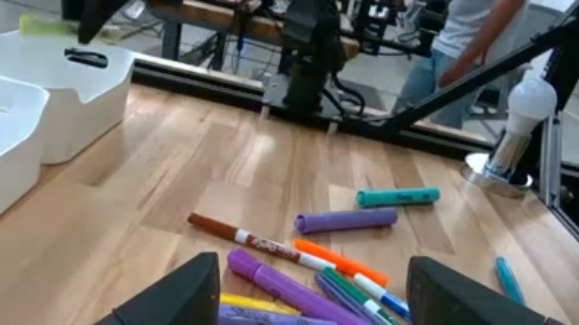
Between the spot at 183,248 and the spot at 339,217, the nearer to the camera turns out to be the spot at 183,248.
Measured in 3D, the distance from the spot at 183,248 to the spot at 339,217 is 6.3 in.
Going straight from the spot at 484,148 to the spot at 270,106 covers 14.0 in.
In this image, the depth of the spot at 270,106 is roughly 29.2 in.
